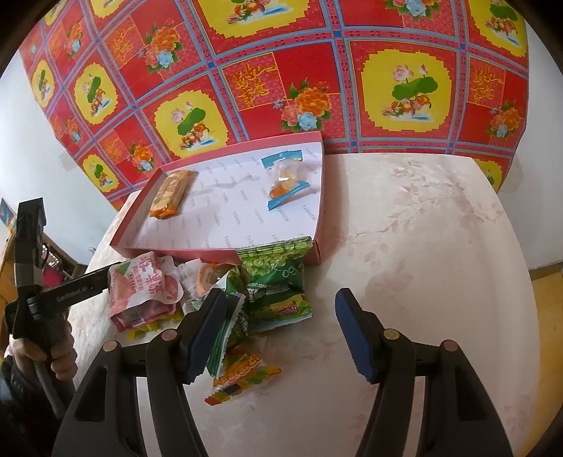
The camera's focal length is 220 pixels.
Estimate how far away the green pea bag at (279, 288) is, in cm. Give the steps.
Physical span ≈ 5.8 cm
Opposite edges: (273, 243), (284, 324)
Span in the image = sqrt((284 - 273)^2 + (324 - 243)^2) = 82 px
Distance = focal length * physical span / span in the image = 220 * 5.8 / 82 = 15.6 cm
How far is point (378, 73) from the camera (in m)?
0.17
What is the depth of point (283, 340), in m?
0.15
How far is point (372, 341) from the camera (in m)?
0.07
